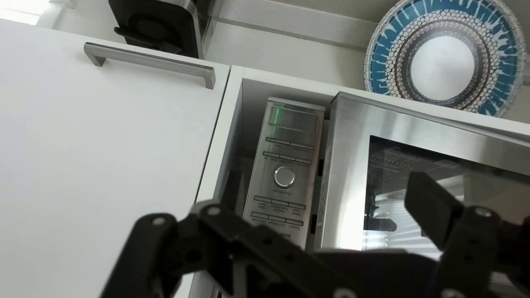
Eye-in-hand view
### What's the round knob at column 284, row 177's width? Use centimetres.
2.9

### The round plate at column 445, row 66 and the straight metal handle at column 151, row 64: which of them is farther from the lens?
round plate

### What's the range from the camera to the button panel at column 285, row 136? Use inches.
16.4

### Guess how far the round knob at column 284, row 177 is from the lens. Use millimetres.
394

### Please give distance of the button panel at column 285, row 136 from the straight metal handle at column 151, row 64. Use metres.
0.202

